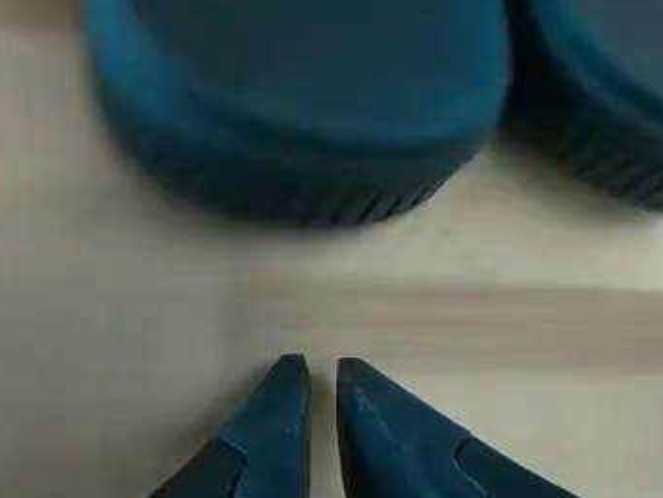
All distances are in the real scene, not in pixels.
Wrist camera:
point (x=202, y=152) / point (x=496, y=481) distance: 0.064 m.
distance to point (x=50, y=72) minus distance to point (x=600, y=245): -0.039 m.
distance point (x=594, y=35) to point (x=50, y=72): 0.104 m.
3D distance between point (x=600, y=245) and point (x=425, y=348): 0.054 m.
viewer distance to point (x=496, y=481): 0.065 m.
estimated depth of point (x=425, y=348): 0.121 m.
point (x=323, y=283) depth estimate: 0.117 m.
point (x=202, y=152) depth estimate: 0.099 m.
